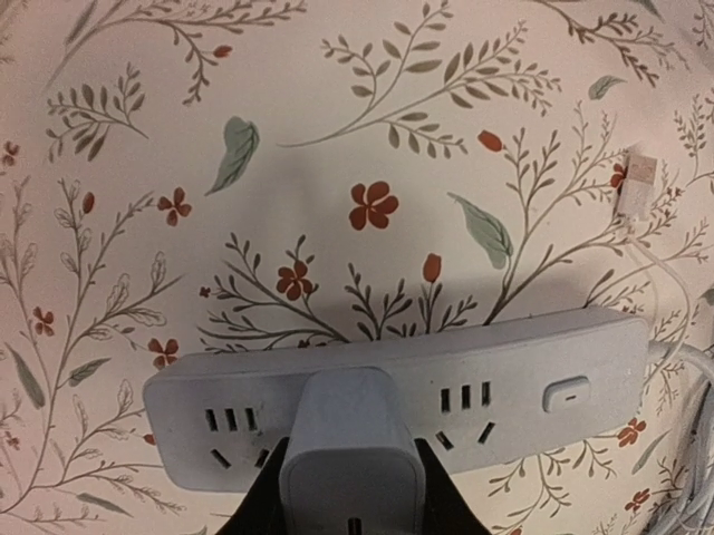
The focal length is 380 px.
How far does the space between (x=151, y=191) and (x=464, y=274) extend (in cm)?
11.5

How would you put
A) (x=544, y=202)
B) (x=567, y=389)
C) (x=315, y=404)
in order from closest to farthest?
1. (x=315, y=404)
2. (x=567, y=389)
3. (x=544, y=202)

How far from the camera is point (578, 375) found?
105 millimetres

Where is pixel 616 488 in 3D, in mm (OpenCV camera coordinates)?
(142, 123, 146)

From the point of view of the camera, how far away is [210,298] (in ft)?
0.413

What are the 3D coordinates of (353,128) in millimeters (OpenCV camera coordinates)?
(0, -44, 121)

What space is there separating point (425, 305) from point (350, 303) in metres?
0.026

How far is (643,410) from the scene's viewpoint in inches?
5.53

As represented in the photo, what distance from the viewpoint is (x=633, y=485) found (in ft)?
0.483

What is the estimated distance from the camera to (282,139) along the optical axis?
0.121 m

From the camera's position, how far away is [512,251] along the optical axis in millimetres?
128

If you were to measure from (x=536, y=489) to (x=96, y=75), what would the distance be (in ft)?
0.856

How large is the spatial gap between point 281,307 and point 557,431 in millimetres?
104

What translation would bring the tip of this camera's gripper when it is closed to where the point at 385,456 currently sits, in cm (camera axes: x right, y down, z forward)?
(0.5, -1.8, -3.1)

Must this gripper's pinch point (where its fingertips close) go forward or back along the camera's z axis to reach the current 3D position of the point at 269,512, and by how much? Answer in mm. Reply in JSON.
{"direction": "back", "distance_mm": 32}

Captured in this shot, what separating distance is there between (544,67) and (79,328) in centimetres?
21.0

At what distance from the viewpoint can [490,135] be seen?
12.3cm

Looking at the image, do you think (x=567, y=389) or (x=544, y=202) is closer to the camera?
(x=567, y=389)

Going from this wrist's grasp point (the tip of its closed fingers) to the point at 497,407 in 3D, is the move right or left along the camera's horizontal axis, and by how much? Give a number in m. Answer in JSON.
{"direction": "right", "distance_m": 0.043}

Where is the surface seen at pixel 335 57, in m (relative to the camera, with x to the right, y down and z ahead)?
(-0.006, -0.070, 0.118)

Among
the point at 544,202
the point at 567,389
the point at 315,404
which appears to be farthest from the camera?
the point at 544,202

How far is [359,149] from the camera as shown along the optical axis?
0.400 ft

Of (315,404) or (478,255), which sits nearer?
(315,404)

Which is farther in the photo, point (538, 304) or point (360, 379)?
point (538, 304)

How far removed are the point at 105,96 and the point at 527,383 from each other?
0.180 meters

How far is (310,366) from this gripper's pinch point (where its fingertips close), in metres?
0.030

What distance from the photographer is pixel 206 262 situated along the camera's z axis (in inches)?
4.90
